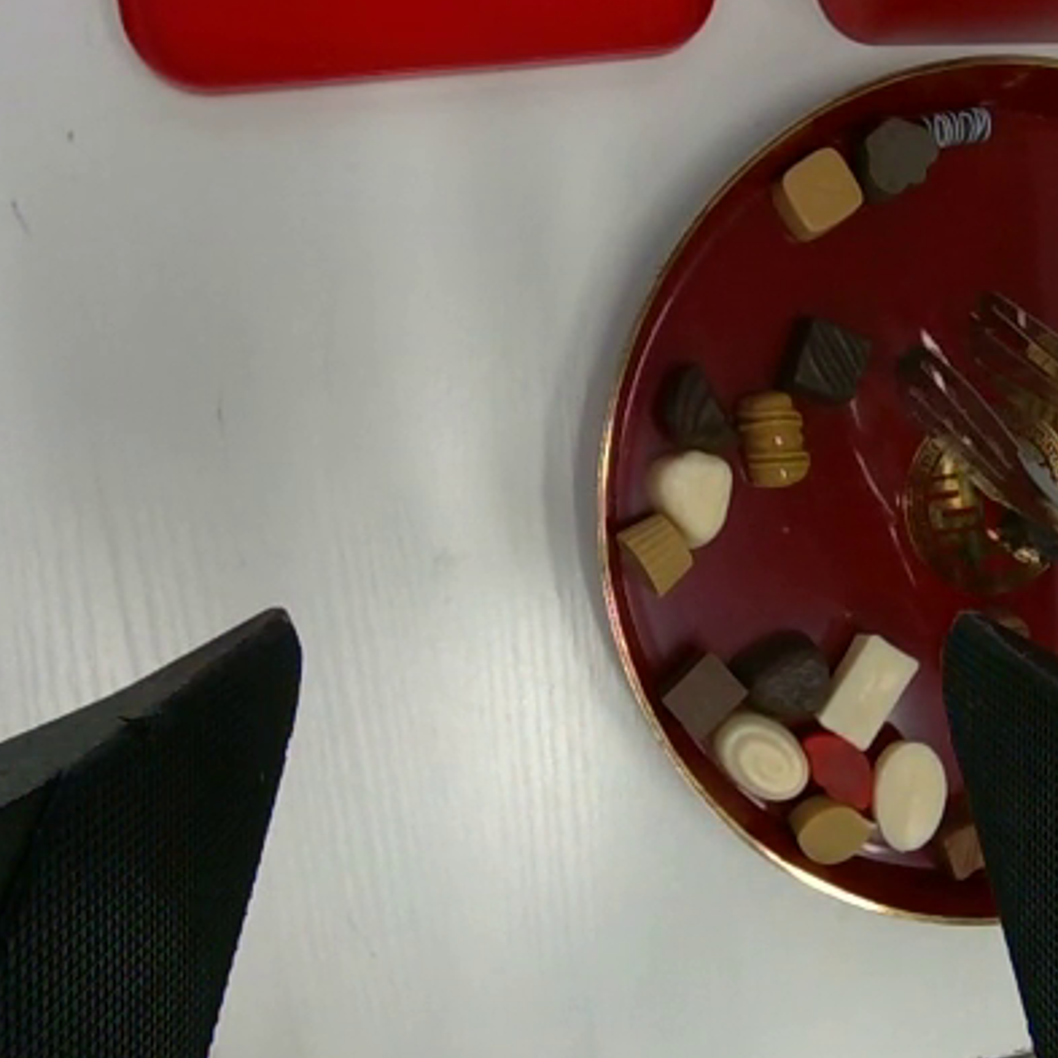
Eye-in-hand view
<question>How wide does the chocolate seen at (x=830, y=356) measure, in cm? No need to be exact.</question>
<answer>about 3cm</answer>
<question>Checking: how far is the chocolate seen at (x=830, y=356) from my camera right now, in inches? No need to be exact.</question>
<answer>about 14in</answer>
